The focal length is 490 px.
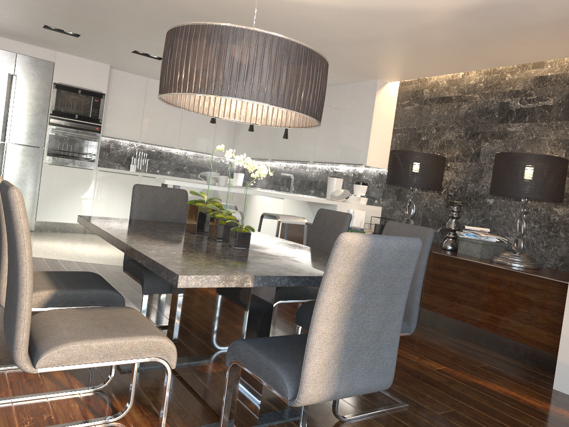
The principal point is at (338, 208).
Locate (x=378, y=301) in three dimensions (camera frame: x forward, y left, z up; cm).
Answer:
(161, -13, -31)

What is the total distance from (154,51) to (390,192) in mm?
3338

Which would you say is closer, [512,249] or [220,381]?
[220,381]

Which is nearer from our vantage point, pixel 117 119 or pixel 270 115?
pixel 270 115

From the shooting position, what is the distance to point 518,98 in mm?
4716

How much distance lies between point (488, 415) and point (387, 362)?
1.30 metres

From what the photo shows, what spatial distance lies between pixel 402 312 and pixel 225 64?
124 centimetres

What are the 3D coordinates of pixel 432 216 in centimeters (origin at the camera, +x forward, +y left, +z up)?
(542, -104, -8)

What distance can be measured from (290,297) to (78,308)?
1.24 m

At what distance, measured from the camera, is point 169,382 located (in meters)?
1.78

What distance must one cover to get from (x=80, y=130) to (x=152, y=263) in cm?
625

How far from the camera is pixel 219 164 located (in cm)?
894

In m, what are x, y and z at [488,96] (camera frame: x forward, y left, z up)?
(4.98, -1.53, 1.14)

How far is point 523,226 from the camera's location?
13.6 ft

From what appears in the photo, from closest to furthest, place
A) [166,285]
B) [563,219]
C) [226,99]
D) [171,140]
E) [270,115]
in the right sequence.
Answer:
[226,99], [270,115], [166,285], [563,219], [171,140]

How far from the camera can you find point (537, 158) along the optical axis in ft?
12.8

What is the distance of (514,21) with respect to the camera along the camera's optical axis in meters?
3.57

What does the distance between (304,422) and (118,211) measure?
6227 millimetres

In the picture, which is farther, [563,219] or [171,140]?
[171,140]

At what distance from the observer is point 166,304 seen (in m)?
3.98

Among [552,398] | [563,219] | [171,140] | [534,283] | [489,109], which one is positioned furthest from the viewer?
[171,140]

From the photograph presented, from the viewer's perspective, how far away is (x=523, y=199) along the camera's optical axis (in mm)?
4234

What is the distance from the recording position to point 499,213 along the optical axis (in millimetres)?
4759
